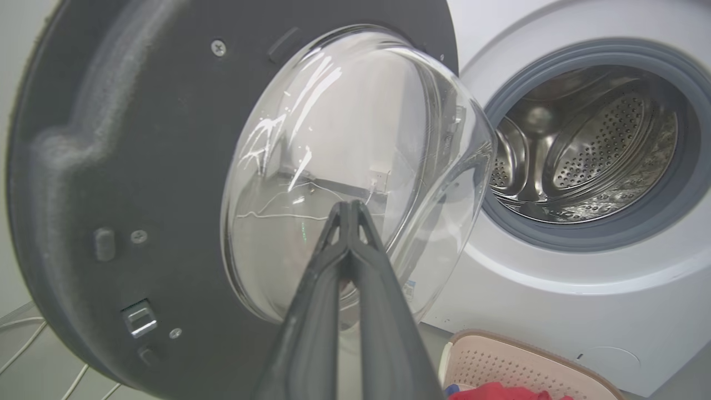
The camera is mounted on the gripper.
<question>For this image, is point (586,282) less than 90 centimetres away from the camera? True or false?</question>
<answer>true</answer>
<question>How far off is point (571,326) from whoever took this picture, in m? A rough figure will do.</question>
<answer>0.52 metres</answer>
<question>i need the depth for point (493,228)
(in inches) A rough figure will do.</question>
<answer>21 inches</answer>
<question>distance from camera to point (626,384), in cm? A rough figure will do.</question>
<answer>52 centimetres</answer>
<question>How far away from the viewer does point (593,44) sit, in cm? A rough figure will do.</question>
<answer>36 centimetres</answer>
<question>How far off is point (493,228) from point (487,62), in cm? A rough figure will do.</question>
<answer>30 centimetres</answer>
